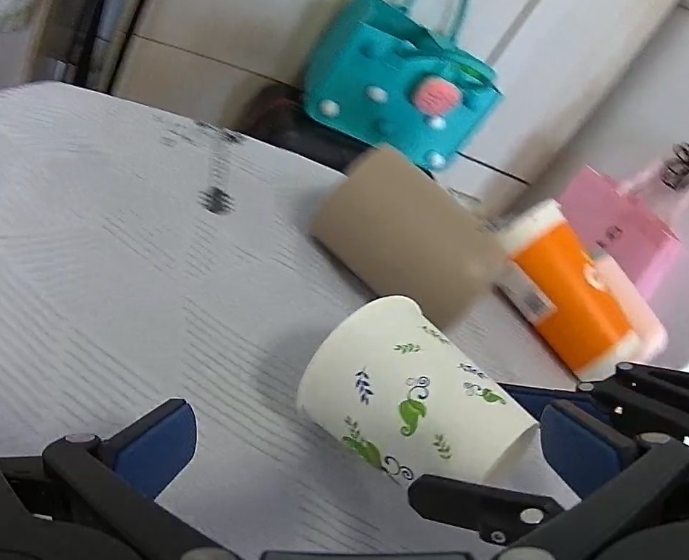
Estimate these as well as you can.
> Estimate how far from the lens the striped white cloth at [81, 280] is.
9.0 inches
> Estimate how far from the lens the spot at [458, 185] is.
50.9 inches
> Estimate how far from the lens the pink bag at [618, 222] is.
40.2 inches
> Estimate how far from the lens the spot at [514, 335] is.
15.7 inches
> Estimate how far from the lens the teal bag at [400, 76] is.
31.9 inches
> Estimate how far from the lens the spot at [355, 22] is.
30.6 inches
